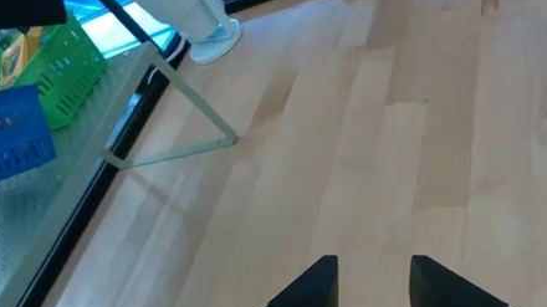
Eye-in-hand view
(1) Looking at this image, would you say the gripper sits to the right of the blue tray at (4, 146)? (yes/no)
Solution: yes
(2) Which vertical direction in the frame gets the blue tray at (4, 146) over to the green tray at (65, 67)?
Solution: up
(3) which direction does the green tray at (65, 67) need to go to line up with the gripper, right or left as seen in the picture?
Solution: right
